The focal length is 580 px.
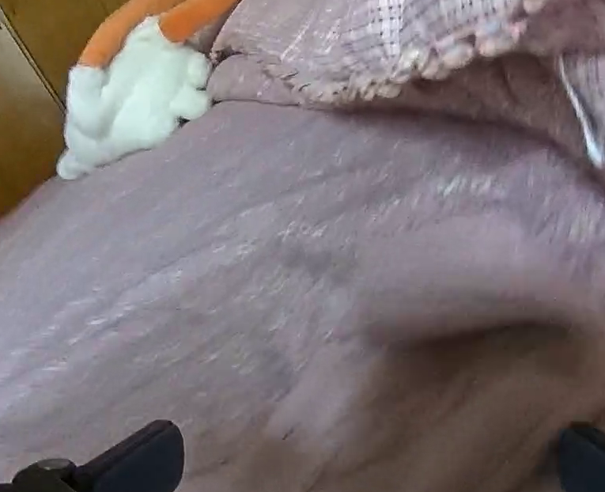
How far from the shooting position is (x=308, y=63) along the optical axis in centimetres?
52.1

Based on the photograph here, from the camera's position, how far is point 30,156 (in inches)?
112.74

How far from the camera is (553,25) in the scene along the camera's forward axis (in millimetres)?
185

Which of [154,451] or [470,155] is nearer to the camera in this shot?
[154,451]

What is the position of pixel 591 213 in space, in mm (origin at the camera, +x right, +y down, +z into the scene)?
(136, -17, 256)

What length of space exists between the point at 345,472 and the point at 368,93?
0.256 meters

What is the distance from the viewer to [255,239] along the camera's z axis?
0.400m

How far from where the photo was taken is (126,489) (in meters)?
0.104

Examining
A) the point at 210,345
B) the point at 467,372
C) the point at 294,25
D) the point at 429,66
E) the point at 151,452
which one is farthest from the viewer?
the point at 294,25

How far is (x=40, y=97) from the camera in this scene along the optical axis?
110.50 inches

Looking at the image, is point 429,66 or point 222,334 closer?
point 429,66

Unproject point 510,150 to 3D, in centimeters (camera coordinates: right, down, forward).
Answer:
(12.4, -5.9, 33.9)

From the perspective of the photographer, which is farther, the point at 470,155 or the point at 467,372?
the point at 470,155

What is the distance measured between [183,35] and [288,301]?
750mm

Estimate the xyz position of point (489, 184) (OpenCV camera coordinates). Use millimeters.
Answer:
(105, -36, 322)

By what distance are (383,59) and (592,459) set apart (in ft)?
1.005

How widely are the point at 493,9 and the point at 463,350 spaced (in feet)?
0.439

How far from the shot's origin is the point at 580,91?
210mm

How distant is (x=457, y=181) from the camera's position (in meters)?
0.343

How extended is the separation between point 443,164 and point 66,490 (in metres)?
0.326

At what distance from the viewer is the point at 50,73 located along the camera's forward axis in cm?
278.8

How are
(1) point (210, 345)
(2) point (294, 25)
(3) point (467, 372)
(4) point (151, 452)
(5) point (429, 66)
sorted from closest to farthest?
(4) point (151, 452)
(3) point (467, 372)
(5) point (429, 66)
(1) point (210, 345)
(2) point (294, 25)

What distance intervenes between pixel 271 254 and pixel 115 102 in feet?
2.139
